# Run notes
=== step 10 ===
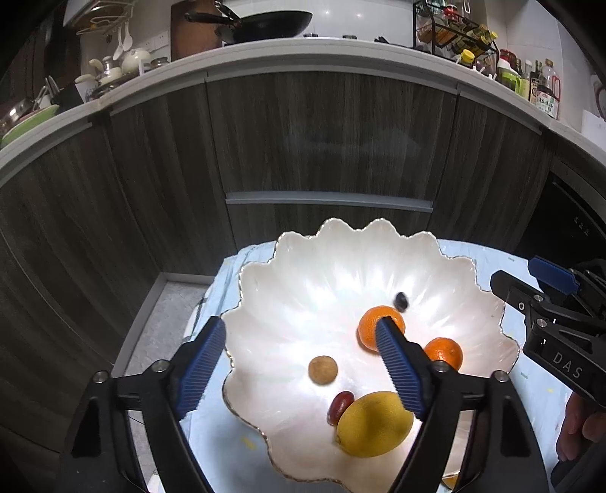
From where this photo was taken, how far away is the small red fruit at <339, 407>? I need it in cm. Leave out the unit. 16.4
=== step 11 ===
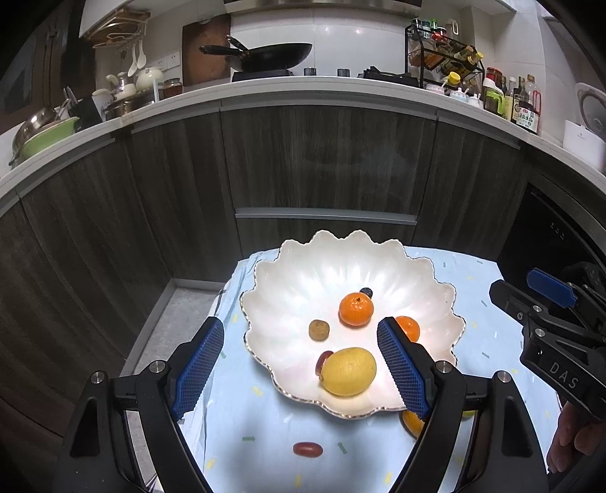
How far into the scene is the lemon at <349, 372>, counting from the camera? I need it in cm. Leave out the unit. 20.8
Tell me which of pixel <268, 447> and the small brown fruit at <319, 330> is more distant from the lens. small brown fruit at <319, 330>
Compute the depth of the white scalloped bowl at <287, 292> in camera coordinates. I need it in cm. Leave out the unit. 33.8
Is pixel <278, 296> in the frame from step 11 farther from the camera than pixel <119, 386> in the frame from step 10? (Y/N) Y
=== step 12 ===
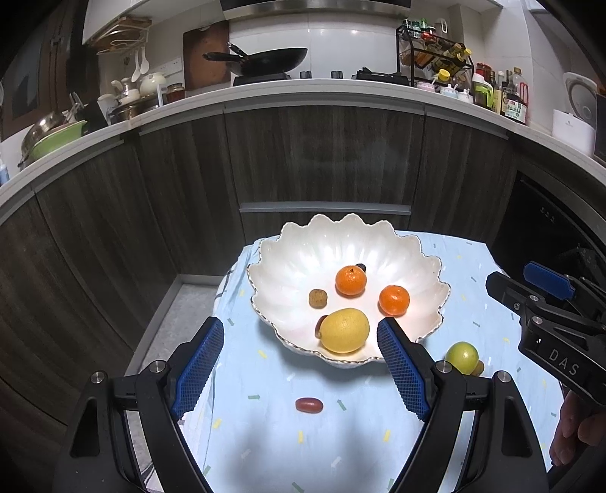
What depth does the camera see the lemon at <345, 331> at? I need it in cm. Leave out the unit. 24.7
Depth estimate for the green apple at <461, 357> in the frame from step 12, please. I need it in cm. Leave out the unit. 21.5
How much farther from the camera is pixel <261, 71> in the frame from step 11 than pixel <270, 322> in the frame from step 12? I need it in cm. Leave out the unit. 35.4
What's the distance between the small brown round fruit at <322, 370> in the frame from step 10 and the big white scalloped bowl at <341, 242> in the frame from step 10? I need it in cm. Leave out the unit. 15.0
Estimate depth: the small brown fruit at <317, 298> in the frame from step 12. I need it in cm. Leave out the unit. 32.4
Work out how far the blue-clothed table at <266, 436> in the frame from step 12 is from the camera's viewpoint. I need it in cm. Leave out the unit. 19.7
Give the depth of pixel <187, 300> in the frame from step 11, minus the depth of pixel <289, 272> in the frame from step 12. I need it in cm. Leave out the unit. 59.4
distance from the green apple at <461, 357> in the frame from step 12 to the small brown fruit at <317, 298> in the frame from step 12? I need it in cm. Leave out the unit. 21.4
